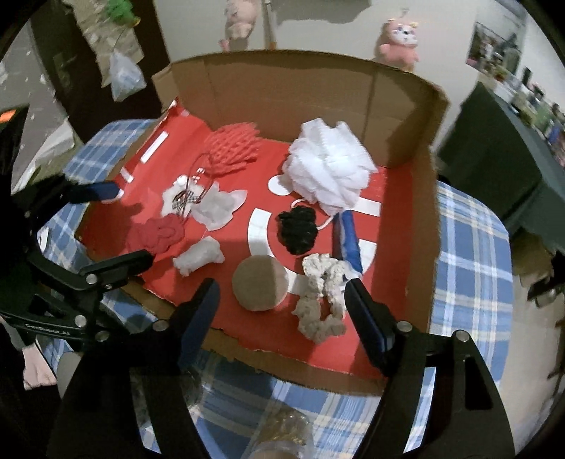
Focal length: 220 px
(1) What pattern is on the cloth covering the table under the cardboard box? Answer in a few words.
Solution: Blue and white checks
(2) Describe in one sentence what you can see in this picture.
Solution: An open cardboard box with a red bottom holds several white, red, black and blue items, including a puffy white mesh pouf, and sits on a checked tablecloth with black gripper parts in front of it.
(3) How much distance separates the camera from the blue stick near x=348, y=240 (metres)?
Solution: 0.196
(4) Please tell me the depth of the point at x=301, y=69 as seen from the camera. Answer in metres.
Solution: 0.197
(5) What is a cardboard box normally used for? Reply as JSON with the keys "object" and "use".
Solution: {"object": "cardboard box", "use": "storing or carrying things"}
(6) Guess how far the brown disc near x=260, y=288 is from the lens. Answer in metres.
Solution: 0.192
